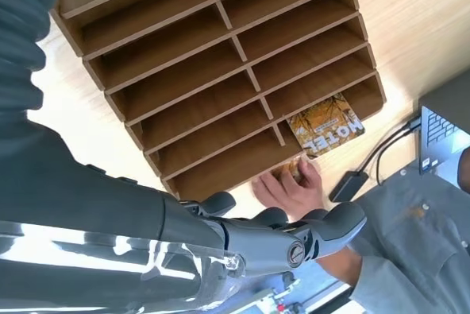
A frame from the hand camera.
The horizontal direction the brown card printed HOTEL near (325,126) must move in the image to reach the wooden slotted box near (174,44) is left.
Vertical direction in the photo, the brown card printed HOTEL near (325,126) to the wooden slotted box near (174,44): up.
